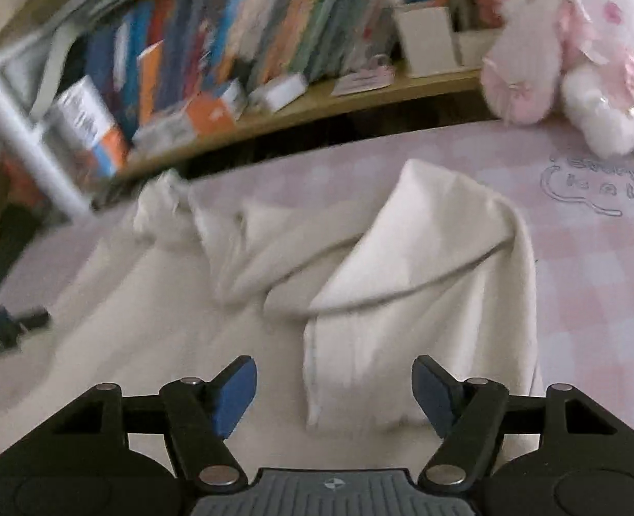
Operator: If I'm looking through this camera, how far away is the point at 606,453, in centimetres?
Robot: 4.9 cm
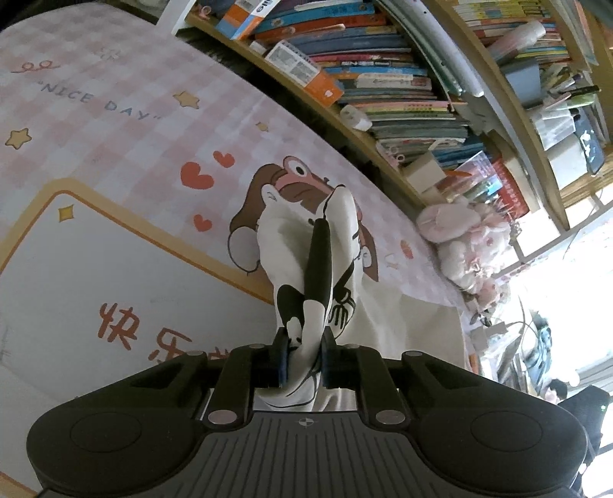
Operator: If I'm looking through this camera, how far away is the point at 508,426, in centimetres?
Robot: 4.7 cm
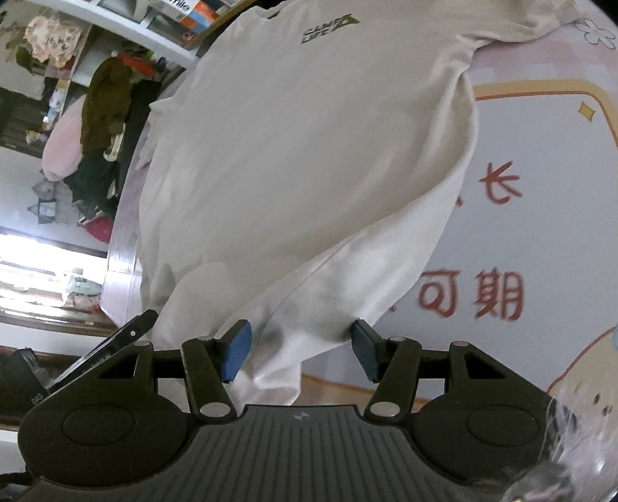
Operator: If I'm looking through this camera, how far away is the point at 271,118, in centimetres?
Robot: 26.3 cm
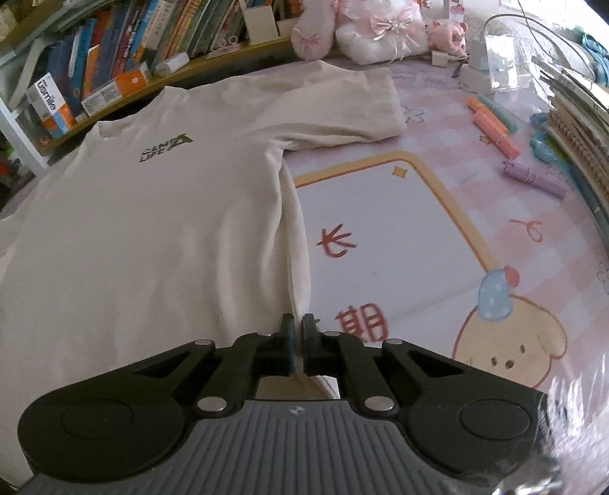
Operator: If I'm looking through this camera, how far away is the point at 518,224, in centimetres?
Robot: 17.6 cm
